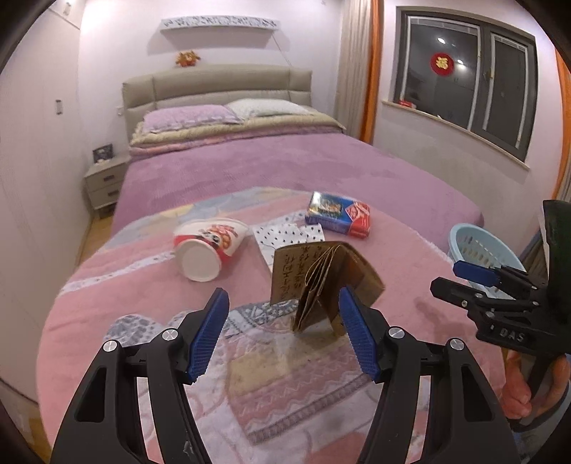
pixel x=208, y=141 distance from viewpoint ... 1276 mm
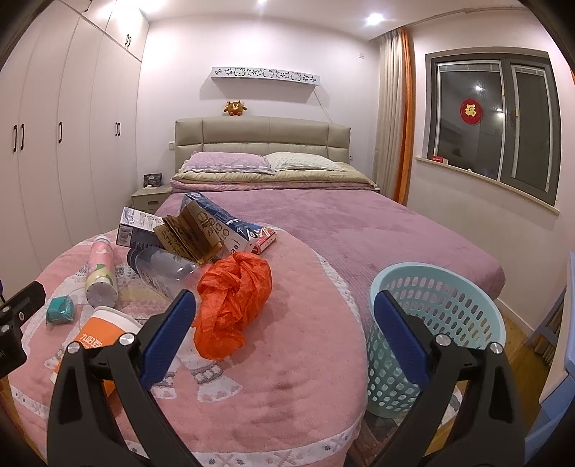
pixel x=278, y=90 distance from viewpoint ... 2088 mm
